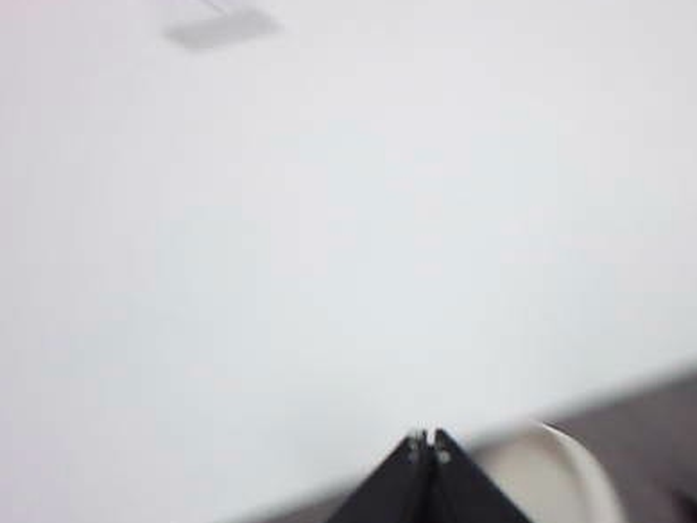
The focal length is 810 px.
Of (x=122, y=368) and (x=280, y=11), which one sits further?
(x=122, y=368)

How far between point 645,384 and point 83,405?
0.608 meters

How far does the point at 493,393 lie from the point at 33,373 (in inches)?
18.40

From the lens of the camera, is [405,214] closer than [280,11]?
No

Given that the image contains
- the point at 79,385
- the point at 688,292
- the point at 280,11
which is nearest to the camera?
the point at 280,11

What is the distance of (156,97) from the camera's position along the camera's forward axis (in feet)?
2.498

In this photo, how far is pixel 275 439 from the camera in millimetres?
859

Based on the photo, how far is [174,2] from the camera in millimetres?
744

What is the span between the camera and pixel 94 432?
0.828 metres

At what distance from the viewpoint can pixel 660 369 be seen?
916 millimetres

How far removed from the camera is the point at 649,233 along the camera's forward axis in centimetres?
87.0

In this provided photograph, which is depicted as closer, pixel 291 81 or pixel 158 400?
pixel 291 81

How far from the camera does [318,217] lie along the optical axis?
808mm

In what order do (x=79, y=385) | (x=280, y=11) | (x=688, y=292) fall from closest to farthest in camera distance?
(x=280, y=11), (x=79, y=385), (x=688, y=292)

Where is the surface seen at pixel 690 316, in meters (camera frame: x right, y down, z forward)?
(0.395, 0.063, 0.909)

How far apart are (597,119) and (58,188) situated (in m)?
0.526

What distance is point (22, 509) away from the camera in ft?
2.746

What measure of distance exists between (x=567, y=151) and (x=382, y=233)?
210 millimetres

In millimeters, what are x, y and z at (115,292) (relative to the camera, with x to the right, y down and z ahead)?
(-219, 30, 799)

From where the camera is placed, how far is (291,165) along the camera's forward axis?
0.792 m

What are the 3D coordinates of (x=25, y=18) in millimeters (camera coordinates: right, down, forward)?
(-271, -206, 733)

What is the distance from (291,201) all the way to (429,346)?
214 mm

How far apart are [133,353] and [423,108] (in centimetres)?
37.0
